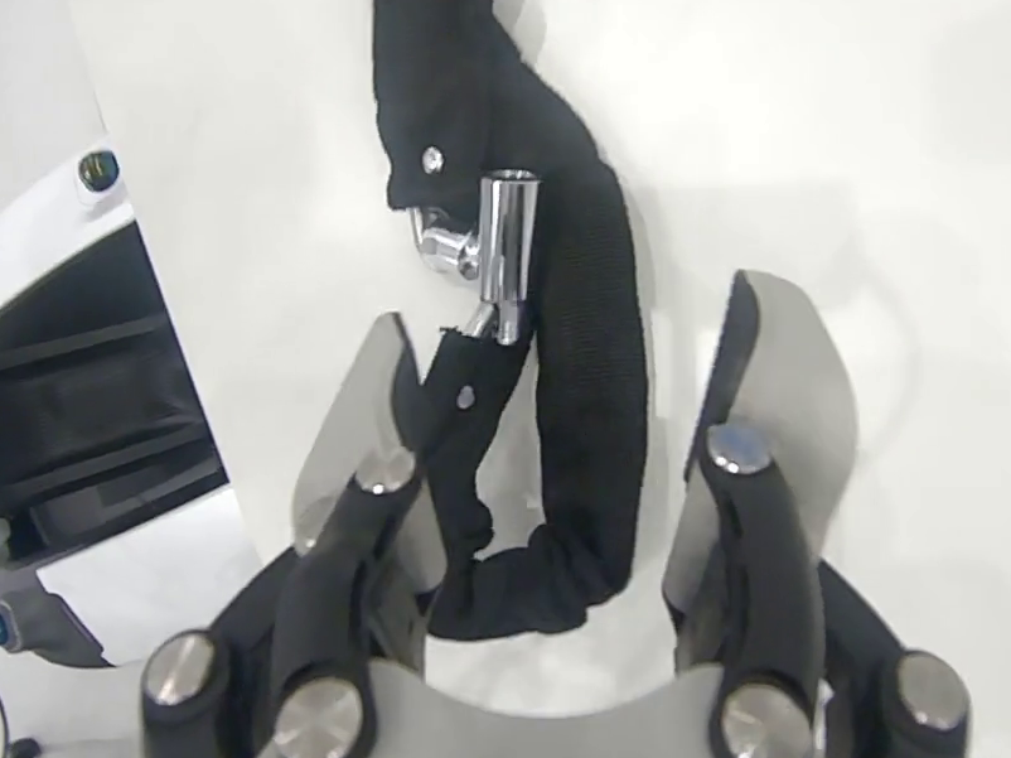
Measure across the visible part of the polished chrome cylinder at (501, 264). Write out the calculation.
Physical size ≈ 4.3 cm
Endpoints: (494, 332), (511, 171)
Apparent size = √((511 - 494)² + (332 - 171)²) = 162 px
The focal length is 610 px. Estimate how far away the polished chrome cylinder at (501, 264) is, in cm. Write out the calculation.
Depth = focal length · physical size / apparent size = 610 · 4.3 / 162 = 16.2 cm
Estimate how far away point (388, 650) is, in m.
0.073
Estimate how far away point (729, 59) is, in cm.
17.0
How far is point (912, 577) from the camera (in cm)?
15.5
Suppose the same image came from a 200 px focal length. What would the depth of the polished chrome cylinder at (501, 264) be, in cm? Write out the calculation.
Depth = focal length · physical size / apparent size = 200 · 4.3 / 162 = 5.3 cm
